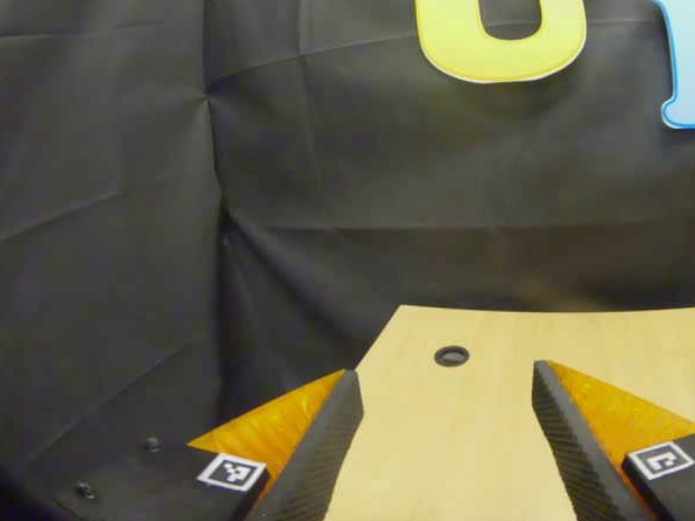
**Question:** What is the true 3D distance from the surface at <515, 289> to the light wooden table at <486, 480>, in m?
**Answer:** roughly 0.568 m

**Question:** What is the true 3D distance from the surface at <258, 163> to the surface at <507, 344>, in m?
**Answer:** roughly 0.876 m

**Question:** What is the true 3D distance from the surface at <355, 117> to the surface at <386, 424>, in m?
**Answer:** roughly 0.774 m

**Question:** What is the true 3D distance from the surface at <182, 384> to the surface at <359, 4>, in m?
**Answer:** roughly 1.361 m

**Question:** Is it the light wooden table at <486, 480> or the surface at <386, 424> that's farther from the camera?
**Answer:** My answer is the surface at <386, 424>.

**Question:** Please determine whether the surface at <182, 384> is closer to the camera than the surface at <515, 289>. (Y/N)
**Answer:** N

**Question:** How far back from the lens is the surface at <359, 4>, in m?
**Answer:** It's roughly 0.726 m from the lens.

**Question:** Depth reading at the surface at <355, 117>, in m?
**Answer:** Close to 0.870 m.

